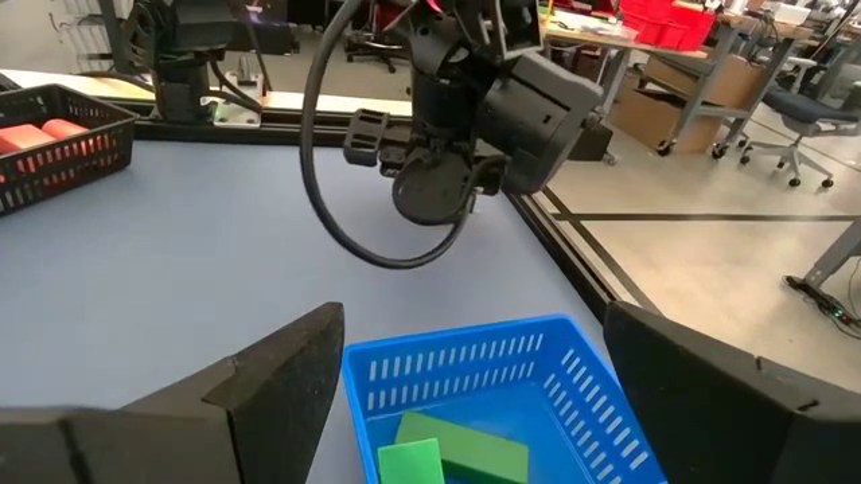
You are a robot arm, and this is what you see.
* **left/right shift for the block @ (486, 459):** 19 millimetres right
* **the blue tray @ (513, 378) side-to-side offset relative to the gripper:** 43 millimetres right
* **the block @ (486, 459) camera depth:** 238 millimetres
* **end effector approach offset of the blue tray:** 144 millimetres
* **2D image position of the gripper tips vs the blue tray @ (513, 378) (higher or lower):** higher
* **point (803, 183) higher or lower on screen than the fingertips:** higher
